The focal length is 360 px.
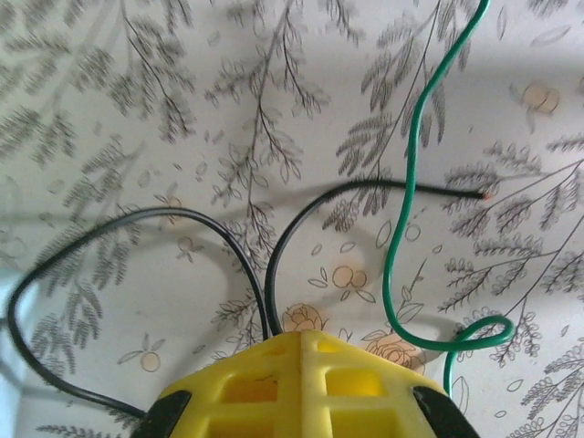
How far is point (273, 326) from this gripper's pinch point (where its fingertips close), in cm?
5.0

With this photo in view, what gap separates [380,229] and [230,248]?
60 millimetres

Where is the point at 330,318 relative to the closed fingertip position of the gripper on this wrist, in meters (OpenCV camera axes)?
(0.013, 0.005, 0.049)

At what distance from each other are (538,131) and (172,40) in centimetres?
14.5

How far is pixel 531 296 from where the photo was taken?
5.45 inches

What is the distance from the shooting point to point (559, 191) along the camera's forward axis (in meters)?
0.14

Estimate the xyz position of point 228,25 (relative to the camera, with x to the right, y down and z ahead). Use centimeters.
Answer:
(-2.6, -7.5, 13.6)

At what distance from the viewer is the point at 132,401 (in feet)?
0.49

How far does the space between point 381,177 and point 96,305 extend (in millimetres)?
127

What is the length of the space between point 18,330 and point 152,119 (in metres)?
0.10

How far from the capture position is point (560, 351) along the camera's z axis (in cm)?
13.9

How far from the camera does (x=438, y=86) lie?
0.441 feet

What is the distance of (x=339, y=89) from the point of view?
5.35 inches

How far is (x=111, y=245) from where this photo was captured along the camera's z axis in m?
0.14

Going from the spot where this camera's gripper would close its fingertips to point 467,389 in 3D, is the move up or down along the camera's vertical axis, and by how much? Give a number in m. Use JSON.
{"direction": "down", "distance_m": 0.034}

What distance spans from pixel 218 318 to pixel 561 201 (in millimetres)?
142

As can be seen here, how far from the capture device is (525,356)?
14.0 cm

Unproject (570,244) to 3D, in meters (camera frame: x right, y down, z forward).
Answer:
(0.107, 0.010, 0.136)

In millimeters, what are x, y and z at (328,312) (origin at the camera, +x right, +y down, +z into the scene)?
(13, 37, 143)

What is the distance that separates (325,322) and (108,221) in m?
0.10

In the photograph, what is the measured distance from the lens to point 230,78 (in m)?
0.14

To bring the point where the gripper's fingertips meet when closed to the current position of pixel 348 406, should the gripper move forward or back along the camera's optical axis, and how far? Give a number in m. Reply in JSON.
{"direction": "back", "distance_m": 0.034}
